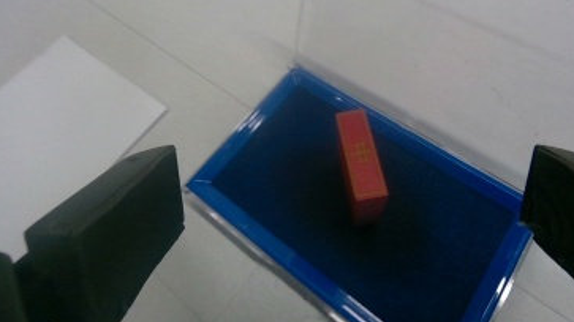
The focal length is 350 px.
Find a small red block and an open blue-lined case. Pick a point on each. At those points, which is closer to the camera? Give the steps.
Small red block: at (361, 164), depth ≈ 11.2 cm
Open blue-lined case: at (317, 248), depth ≈ 14.2 cm
Comparison: 11.2 < 14.2
Closer: small red block
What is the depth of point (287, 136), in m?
0.17
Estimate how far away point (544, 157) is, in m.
0.08
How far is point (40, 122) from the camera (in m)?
0.20
